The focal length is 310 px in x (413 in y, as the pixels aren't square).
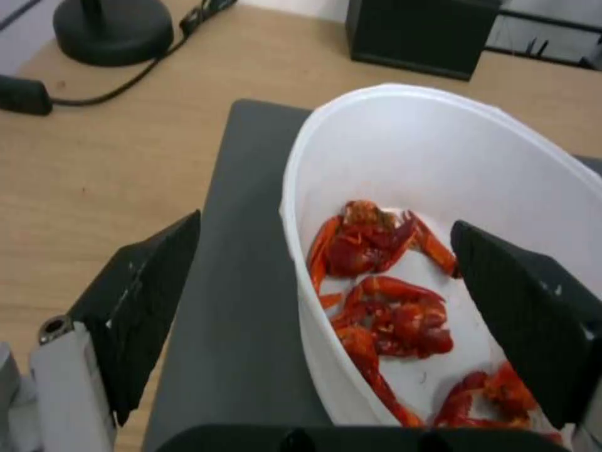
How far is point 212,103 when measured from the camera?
0.38 meters

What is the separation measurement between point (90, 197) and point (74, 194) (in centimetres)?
1.5

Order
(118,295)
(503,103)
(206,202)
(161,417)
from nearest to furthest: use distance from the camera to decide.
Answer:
(118,295), (161,417), (206,202), (503,103)

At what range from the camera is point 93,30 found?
1.275 ft

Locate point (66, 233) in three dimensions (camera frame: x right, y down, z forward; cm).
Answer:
(-19.8, 0.3, 25.3)

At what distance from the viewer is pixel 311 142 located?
0.673ft

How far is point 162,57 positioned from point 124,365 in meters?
0.42

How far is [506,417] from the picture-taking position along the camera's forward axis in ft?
0.65

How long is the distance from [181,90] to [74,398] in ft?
1.24

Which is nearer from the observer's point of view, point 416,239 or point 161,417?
point 161,417

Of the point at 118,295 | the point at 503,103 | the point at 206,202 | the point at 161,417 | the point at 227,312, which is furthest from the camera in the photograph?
the point at 503,103

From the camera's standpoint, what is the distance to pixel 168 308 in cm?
10.3

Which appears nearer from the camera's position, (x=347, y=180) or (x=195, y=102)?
(x=347, y=180)

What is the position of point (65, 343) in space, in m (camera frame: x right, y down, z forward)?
(-0.055, 0.020, 0.070)

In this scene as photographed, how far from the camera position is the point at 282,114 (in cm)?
37.7

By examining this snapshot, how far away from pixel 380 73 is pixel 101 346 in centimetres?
47.8

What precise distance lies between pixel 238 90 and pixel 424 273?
29.0cm

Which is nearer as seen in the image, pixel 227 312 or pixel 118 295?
pixel 118 295

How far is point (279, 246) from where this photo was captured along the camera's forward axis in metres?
0.27

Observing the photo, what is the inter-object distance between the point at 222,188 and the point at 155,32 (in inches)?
9.13

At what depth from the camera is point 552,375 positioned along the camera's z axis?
0.08 meters

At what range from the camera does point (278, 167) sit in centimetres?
32.5

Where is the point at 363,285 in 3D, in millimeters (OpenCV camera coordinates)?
(47, 32, 228)
